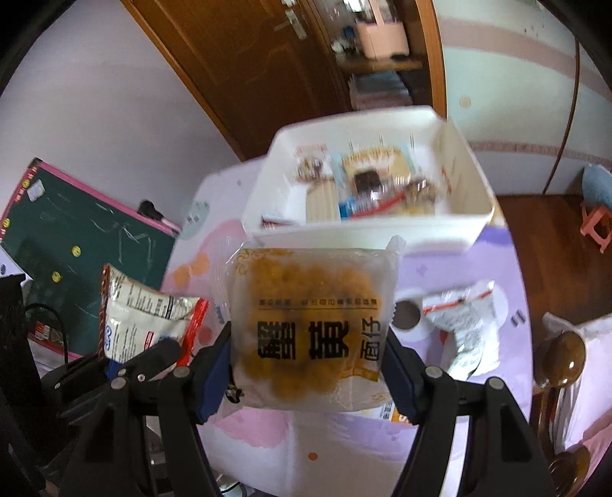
(1) dist the point at (295, 371) to the point at (373, 185)?
1: 7.4 in
2: 11.5 in
Solution: 2
(2) How far into the scene is the point at (150, 166), counting from the camera?
1: 19.0 in
2: 10.4 in
3: 35.0 in
Solution: 3
(3) how far away is the point at (404, 178) from the camera in this shot
1: 17.6 in
2: 8.7 in
3: 12.3 in
Solution: 3
(4) Tell me the distance from the viewpoint to the point at (244, 90).
1: 43.2 in
2: 89.4 in
Solution: 1
(5) The point at (336, 280) vs the point at (422, 285), which is nearer the lens?
1: the point at (336, 280)
2: the point at (422, 285)
Solution: 1
(6) i need the depth for the point at (295, 371)
1: 3.6 in
2: 7.4 in
Solution: 1
